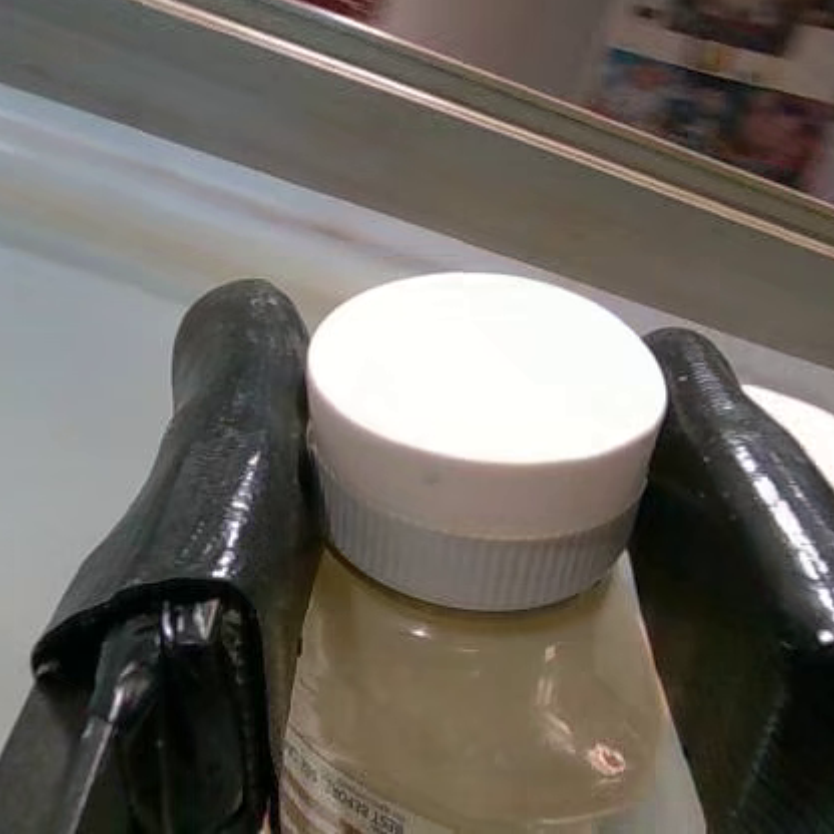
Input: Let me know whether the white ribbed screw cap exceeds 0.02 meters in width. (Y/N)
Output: Y.
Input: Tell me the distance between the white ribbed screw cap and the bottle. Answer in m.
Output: 0.027
